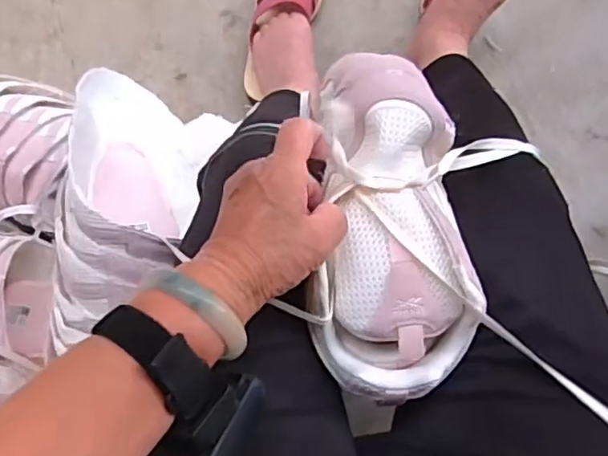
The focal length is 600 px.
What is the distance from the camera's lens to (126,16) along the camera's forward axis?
868mm

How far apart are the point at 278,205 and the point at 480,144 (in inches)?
7.30

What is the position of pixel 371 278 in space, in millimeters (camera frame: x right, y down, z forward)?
(43, 32, 384)

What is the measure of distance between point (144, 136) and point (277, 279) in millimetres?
324

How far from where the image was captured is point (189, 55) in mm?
858

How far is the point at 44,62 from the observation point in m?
0.877

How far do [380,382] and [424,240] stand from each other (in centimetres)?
9.4

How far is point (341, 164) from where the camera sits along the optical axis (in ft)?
1.297

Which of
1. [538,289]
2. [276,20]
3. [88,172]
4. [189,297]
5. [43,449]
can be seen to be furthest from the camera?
[276,20]

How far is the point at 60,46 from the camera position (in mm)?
888

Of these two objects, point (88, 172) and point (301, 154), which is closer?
point (301, 154)

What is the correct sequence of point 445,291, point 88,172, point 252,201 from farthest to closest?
1. point 88,172
2. point 445,291
3. point 252,201

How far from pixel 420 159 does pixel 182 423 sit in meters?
0.237

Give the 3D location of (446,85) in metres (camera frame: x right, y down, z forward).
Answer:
(0.145, -0.145, 0.615)

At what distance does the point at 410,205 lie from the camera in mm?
393

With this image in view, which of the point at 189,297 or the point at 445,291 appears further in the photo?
the point at 445,291

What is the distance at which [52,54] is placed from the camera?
0.884 m

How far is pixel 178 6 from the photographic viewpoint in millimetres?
862

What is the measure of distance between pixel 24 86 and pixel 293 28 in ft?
1.110

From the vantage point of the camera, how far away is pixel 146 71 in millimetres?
852

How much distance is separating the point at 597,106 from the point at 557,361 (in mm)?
577

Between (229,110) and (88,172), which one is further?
(229,110)

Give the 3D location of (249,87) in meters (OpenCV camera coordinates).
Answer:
(-0.073, -0.188, 0.804)
